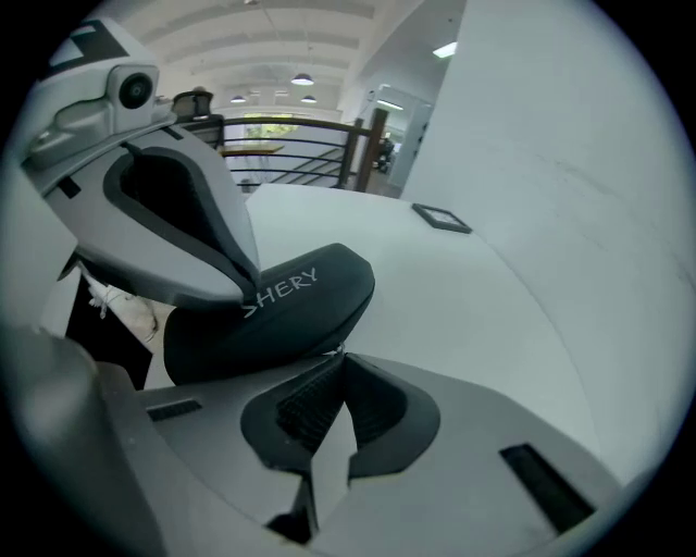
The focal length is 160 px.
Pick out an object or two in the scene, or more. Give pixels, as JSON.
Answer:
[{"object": "case", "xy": [278, 311]}]

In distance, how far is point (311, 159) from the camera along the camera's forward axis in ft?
5.312

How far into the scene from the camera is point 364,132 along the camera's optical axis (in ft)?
4.622

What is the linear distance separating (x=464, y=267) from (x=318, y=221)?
10.54 inches

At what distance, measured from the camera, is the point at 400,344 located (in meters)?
0.139

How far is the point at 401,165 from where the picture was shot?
3772 millimetres

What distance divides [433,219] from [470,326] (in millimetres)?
272

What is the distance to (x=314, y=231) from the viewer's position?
0.243 m

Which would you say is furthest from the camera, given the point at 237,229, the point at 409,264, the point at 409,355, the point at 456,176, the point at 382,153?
the point at 382,153

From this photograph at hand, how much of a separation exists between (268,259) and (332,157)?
200.6 centimetres

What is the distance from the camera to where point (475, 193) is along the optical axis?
0.394 m

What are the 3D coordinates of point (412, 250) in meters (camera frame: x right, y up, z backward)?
(0.105, 0.039, -0.255)

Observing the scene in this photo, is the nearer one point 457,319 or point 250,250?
point 250,250

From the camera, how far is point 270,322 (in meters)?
0.077

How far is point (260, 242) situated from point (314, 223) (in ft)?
0.307

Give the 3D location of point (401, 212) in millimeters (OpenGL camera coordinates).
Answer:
(128, 148, -367)

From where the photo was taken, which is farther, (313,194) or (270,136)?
(270,136)

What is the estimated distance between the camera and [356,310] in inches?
4.66
